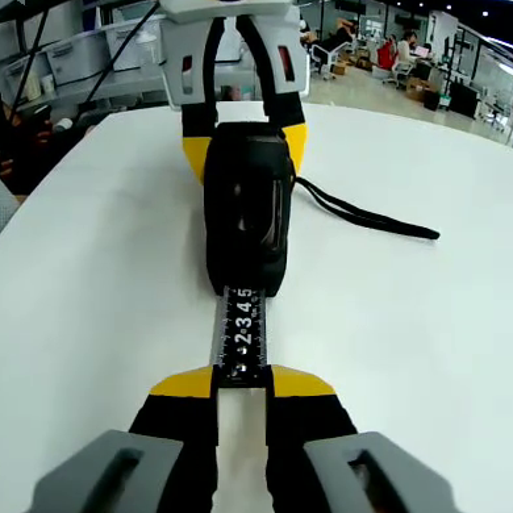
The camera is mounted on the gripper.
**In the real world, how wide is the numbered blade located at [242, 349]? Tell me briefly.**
The numbered blade located at [242, 349] has a width of 21 mm.

